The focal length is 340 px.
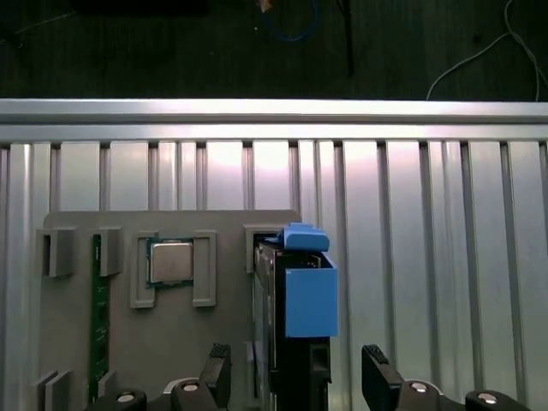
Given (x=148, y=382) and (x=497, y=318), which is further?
(x=497, y=318)

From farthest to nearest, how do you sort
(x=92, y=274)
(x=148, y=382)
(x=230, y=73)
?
(x=230, y=73) → (x=148, y=382) → (x=92, y=274)

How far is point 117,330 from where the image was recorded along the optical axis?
0.872 ft

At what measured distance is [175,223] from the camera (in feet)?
0.898

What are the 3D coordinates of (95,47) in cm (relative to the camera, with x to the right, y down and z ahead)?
(-57.8, -52.4, 108.5)

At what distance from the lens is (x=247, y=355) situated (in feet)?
0.897

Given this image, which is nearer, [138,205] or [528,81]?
[138,205]

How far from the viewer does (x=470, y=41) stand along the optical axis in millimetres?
1215

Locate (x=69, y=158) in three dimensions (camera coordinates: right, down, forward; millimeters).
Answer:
(-168, -42, 276)

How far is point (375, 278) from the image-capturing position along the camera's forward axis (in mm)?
294

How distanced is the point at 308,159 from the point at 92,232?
187 millimetres

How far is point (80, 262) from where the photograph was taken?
265 millimetres

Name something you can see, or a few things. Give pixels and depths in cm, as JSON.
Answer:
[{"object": "blue plastic rail", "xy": [308, 295], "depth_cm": 13.0}]

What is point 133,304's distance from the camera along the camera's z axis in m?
0.257

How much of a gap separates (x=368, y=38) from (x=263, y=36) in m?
0.370

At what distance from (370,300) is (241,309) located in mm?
111

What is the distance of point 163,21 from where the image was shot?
111.2cm

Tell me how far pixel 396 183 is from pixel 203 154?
0.563ft
